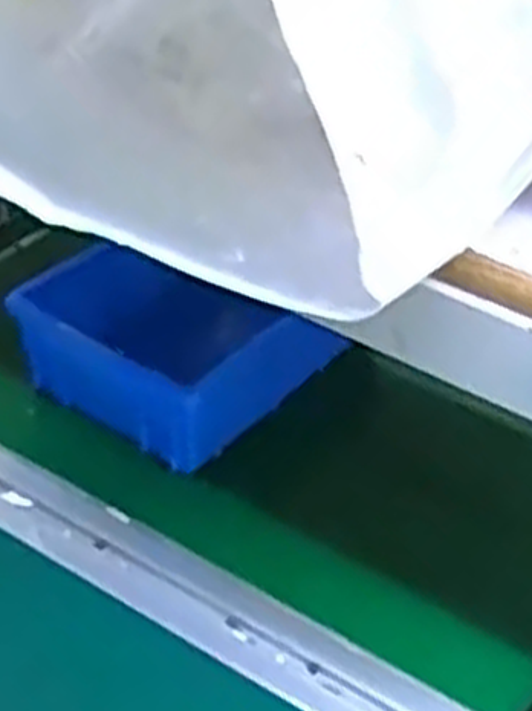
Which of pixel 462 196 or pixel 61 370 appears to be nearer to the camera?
pixel 462 196

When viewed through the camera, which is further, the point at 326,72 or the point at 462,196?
the point at 462,196

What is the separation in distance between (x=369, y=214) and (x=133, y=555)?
303 millimetres

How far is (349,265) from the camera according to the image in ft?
1.239

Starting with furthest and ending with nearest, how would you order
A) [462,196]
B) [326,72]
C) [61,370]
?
[61,370], [462,196], [326,72]

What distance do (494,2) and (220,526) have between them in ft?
1.278

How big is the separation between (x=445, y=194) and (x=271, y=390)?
30.2 centimetres

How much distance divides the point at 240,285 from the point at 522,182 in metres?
0.100

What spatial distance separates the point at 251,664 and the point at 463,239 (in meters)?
0.266

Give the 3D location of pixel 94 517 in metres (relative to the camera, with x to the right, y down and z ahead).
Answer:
(-0.086, 0.081, 0.626)

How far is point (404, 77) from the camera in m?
0.353

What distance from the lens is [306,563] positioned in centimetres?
67.8

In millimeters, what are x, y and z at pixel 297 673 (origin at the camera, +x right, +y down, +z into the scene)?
(15, 146, 567)

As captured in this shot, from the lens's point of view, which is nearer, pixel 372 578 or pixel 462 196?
pixel 462 196

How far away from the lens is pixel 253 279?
40.2 centimetres

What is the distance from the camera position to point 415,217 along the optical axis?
377 mm

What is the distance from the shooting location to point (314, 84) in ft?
1.098

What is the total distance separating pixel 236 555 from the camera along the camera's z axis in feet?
2.235

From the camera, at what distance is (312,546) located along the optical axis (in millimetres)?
677

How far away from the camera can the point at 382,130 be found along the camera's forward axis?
35.6 centimetres

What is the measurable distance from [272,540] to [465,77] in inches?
14.51

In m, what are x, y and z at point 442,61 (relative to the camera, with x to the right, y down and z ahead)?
(0.052, -0.087, 0.359)

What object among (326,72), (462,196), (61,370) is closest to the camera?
(326,72)
